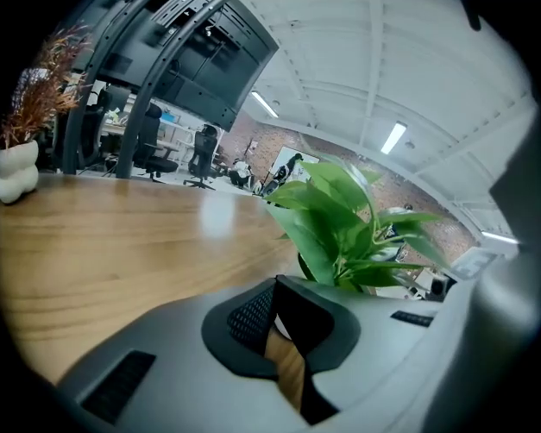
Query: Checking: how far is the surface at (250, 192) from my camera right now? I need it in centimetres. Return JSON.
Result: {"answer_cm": 363.1}
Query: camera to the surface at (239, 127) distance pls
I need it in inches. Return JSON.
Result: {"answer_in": 140.6}
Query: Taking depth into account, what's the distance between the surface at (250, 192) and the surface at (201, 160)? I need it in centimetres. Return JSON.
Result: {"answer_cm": 186.4}
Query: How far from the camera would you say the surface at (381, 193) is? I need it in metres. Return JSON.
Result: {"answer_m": 2.702}
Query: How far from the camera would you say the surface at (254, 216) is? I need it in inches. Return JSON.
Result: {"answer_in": 16.0}
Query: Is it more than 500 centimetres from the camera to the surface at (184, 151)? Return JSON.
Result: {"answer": false}
